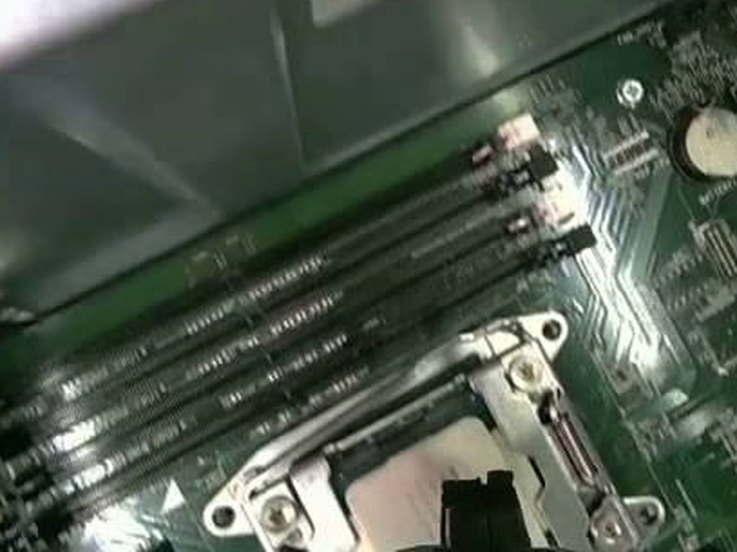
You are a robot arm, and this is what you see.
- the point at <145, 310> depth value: 0.181 m
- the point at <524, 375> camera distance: 0.183 m
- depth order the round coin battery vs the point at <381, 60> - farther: The round coin battery
